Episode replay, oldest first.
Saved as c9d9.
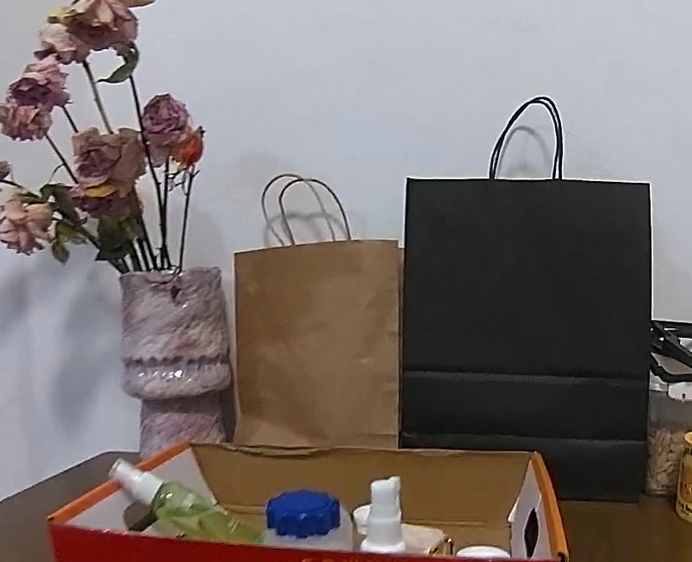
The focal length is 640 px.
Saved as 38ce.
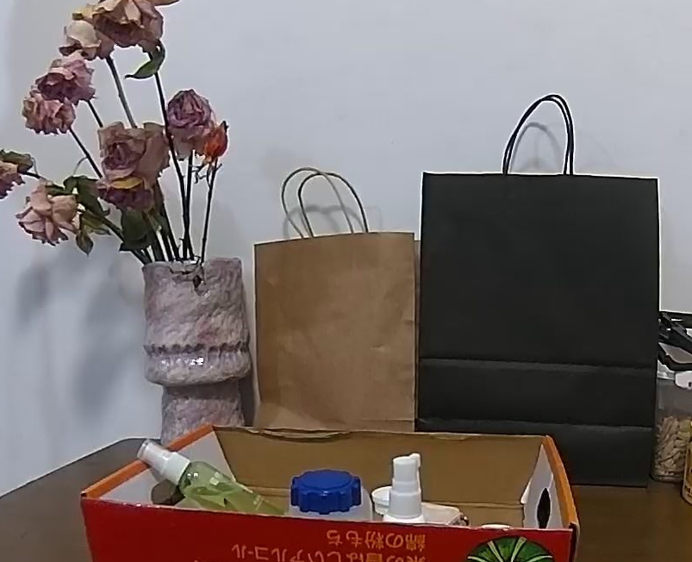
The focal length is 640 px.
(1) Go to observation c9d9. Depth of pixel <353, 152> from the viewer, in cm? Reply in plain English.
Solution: About 78.8 cm.
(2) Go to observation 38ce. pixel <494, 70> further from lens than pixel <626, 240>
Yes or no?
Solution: yes
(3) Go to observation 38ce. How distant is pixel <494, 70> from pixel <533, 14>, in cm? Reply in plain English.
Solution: Close to 9.7 cm.
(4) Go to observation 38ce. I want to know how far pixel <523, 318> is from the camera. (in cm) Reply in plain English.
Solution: It's about 65.2 cm away.
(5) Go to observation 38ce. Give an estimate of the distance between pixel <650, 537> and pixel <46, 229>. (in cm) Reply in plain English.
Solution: Approximately 70.2 cm.
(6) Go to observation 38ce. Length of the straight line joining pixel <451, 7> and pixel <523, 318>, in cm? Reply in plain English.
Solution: It's about 42.6 cm.
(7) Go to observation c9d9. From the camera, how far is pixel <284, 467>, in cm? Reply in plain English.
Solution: Roughly 57.7 cm.
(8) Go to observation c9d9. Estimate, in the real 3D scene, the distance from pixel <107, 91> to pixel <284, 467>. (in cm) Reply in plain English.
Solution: I get 62.1 cm.
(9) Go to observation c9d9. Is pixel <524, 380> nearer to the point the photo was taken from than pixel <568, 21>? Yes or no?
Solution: yes
